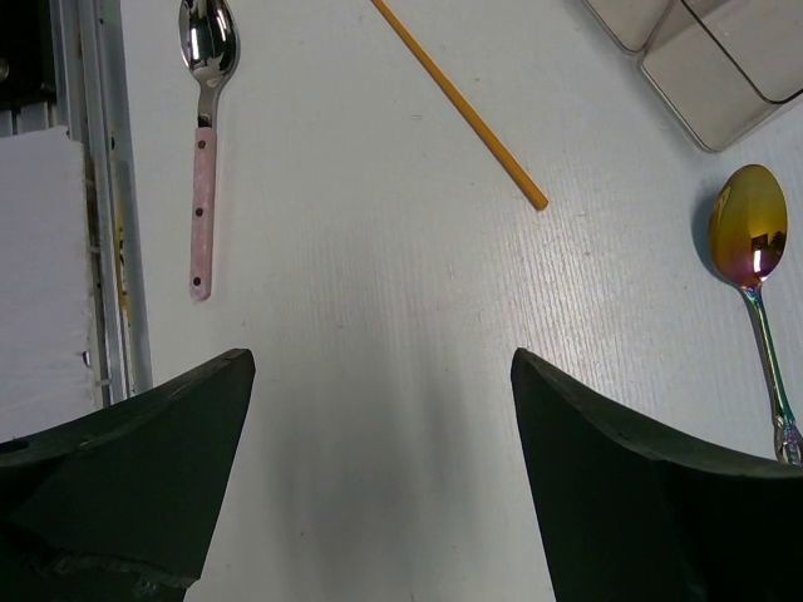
How far must I push the gripper forward so the fingertips line up with the orange chopstick at (494, 144)?
(a) 0.117 m
(b) 0.193 m
-> b
Based on this wrist cam shot, is the orange chopstick at (494, 144) left of where the TCP is now?
(a) Yes
(b) No
-> b
Which one's nearer to the gripper jaws — the pink-handled spoon at (207, 30) or the iridescent spoon at (748, 220)?
(a) the pink-handled spoon
(b) the iridescent spoon
-> b
